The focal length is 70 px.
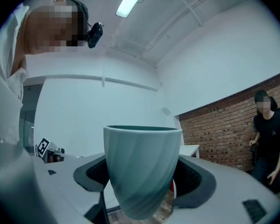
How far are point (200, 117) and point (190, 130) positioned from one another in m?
0.346

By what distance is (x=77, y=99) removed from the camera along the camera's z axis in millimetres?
860

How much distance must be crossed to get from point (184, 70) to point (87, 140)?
2.101m

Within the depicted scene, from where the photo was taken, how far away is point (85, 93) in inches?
36.95

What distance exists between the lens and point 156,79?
6.047ft

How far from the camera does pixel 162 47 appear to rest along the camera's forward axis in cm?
148.3

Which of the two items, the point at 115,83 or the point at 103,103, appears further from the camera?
the point at 115,83

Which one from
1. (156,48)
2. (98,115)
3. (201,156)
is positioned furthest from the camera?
(156,48)

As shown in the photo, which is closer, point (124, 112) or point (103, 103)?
point (103, 103)

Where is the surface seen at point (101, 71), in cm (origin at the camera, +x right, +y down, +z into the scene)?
(-67.2, -69.4, 111.6)

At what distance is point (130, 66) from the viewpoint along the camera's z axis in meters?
1.502

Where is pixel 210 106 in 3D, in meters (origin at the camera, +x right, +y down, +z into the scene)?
(1.271, -0.119, 1.016)

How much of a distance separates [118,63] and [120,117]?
1.149 meters

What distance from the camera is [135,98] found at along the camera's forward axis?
4.523ft

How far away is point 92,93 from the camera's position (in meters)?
0.998

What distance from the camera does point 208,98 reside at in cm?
95.9

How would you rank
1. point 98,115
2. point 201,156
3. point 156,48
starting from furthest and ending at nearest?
point 156,48, point 201,156, point 98,115

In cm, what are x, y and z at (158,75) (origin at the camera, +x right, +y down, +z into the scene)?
(52.9, -106.6, 195.1)

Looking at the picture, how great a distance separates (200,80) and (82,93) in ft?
6.457

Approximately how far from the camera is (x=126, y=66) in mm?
1451

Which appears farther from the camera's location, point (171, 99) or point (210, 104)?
point (171, 99)

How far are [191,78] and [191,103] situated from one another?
1.671 feet

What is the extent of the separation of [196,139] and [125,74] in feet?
6.405
